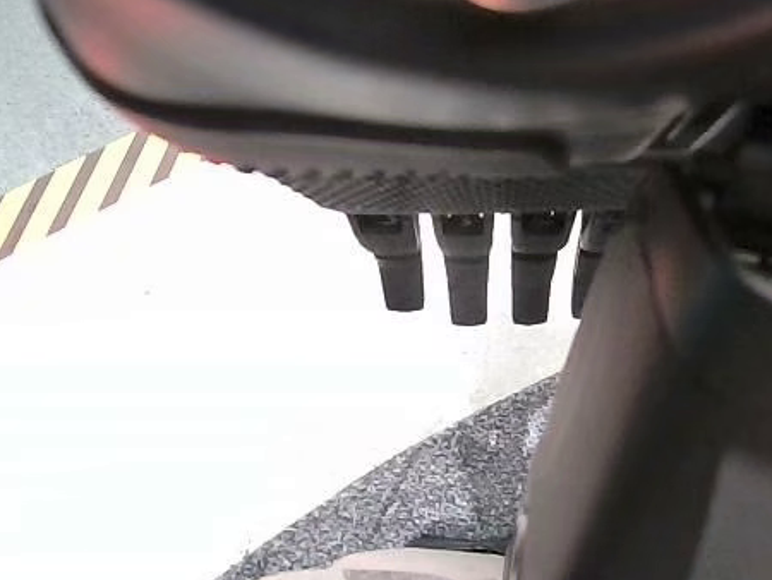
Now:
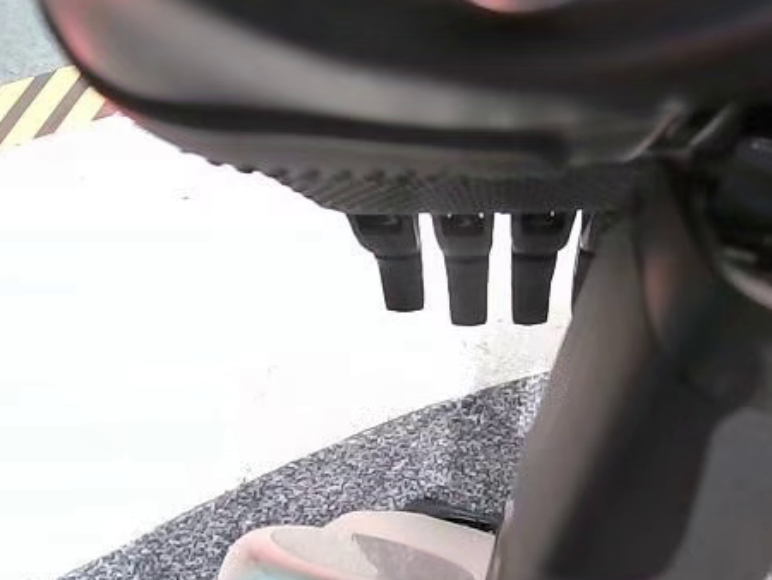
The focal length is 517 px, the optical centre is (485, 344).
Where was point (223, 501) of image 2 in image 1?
[230, 576]
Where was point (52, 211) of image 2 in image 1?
[23, 330]
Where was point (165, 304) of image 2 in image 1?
[144, 397]
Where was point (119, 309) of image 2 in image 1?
[101, 411]
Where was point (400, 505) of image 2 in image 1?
[400, 546]
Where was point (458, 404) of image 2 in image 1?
[439, 439]
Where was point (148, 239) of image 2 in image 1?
[118, 339]
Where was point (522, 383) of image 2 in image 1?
[495, 408]
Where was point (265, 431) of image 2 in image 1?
[259, 501]
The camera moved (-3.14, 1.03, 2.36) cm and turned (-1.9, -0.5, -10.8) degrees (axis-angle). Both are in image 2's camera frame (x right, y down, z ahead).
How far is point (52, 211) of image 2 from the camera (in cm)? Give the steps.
Match in image 1: (23, 330)
Lens distortion: small
With the camera's turn undone = (23, 330) rotated by (1.9, 0.5, 10.8) degrees = (41, 227)
Disparity in y = 227 - 211 = 16 px
Pixels from centre = 227 - 344 = -117 px
Depth = (focal length * move down - pixels from centre * move ahead) / disparity = (517 * 1.03 - (-117) * 2.36) / 16 = (532.51 - (-276.12)) / 16 = 808.63 / 16 = 50.5 cm
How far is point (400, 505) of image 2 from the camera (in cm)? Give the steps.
Match in image 1: (400, 546)
Lens distortion: small
With the camera's turn undone = (400, 546) rotated by (1.9, 0.5, 10.8) degrees = (371, 508)
Disparity in x = 371 - 400 = -29 px
Pixels from centre = 371 - 485 = -114 px
Depth = (focal length * move right - pixels from centre * move ahead) / disparity = (517 * (-3.14) - (-114) * 2.36) / (-29) = (-1623.38 - (-269.04)) / (-29) = -1354.34 / (-29) = 46.7 cm
